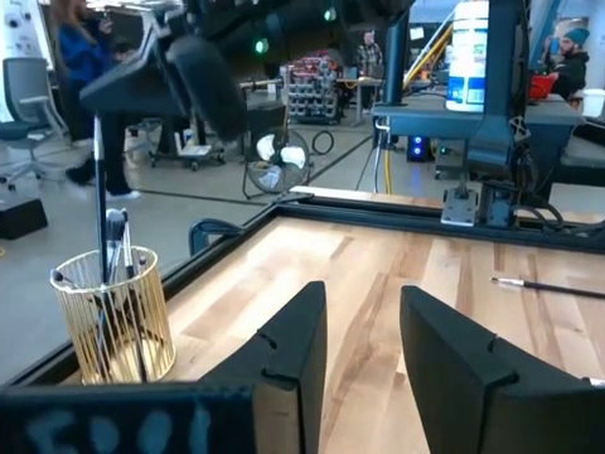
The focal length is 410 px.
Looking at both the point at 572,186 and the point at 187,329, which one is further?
the point at 572,186

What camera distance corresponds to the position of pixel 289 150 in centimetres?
323.2

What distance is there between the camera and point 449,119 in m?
0.858

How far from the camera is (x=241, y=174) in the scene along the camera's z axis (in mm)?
3969

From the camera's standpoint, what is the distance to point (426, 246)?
587mm

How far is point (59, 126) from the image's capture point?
12.877ft

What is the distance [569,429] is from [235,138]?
0.256 m

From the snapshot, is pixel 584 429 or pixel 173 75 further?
pixel 173 75

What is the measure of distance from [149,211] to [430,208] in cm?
280.8

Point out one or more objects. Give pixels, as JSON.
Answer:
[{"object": "thin dark brush", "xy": [100, 189]}]

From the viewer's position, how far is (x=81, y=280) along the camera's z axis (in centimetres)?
34.9

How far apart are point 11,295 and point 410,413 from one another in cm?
241.8

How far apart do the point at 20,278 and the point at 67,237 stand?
53.4 cm

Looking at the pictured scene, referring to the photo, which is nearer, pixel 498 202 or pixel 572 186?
pixel 498 202

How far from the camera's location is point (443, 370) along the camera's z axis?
0.074 m

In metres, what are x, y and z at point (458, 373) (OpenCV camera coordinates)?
(0.027, 0.025, 0.068)

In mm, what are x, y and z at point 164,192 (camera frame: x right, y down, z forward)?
(-1161, -294, 3551)

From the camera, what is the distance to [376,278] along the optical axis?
20.00 inches
